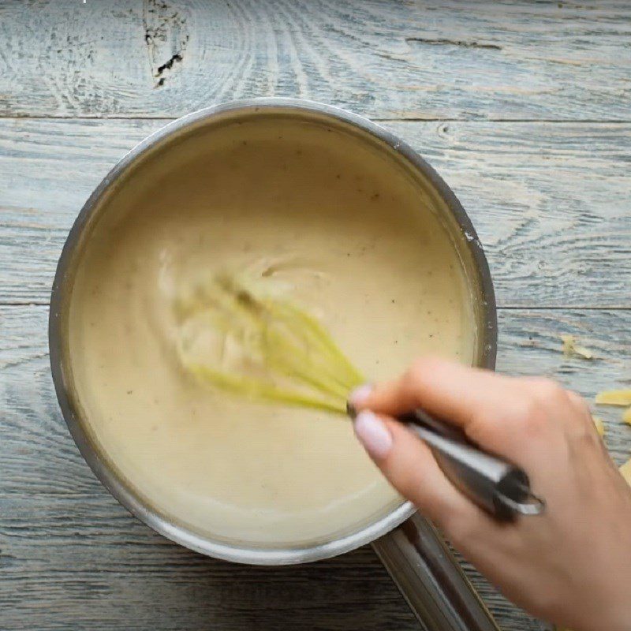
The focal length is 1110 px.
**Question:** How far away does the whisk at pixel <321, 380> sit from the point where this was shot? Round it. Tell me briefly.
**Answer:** 18 in.

